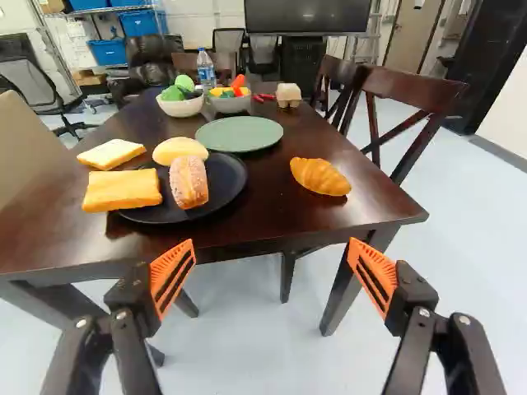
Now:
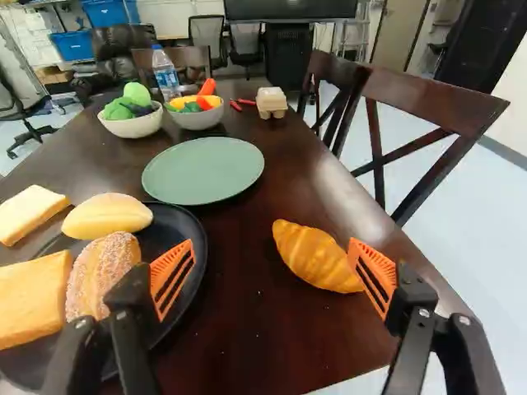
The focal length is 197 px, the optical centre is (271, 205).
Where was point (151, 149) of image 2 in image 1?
[196, 123]
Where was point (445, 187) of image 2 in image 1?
[446, 185]
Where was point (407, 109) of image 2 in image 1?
[396, 97]
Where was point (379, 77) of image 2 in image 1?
[377, 75]
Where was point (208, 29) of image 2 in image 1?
[230, 40]
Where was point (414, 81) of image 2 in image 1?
[402, 75]
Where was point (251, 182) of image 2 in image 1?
[274, 141]
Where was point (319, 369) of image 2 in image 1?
[318, 225]
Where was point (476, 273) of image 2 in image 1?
[471, 259]
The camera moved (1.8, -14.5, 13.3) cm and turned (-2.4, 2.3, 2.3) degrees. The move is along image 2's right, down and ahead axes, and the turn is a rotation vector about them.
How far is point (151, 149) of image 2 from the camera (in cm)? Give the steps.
Same point in image 1: (196, 123)
Lens distortion: small
Corrected for the turn = (196, 123) rotated by (2.4, -2.3, -2.3) degrees = (182, 115)
Parallax in y = 115 - 149 = -34 px
Pixels from centre = 115 - 205 = -90 px
Depth = (focal length · move down - pixels from centre · move ahead) / parallax = (197 · (-14.5) - (-90) · 13.3) / (-34) = (-2856.5 - (-1197)) / (-34) = -1659.5 / (-34) = 48.8 cm
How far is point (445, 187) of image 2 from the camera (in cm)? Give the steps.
Same point in image 1: (446, 185)
Lens distortion: small
Corrected for the turn = (446, 185) rotated by (2.4, -2.3, -2.3) degrees = (432, 171)
Parallax in y = 171 - 187 = -16 px
Pixels from centre = 171 - 205 = -34 px
Depth = (focal length · move down - pixels from centre · move ahead) / parallax = (197 · (-14.5) - (-34) · 13.3) / (-16) = (-2856.5 - (-452.2)) / (-16) = -2404.3 / (-16) = 150.3 cm
